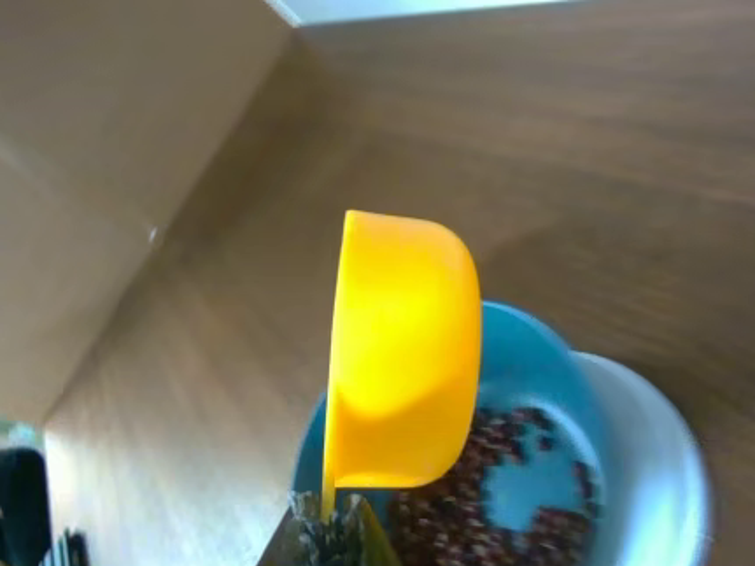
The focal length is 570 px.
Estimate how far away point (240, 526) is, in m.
0.480
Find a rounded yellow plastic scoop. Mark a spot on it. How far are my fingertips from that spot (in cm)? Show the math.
Where the fingertips would meet: at (337, 523), depth ≈ 9.5 cm
Rounded yellow plastic scoop: at (403, 367), depth ≈ 10.4 cm
Forward = object depth − fingertip depth = 10.4 − 9.5 = 0.9 cm
Right of the fingertips ≈ 1.2 cm
Down from the fingertips ≈ -2.5 cm
Straight-line distance = √(forward² + right² + down²) = √(0.9² + 1.2² + (-2.5)²) = 2.9 cm
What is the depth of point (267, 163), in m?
0.782
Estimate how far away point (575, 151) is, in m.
0.402
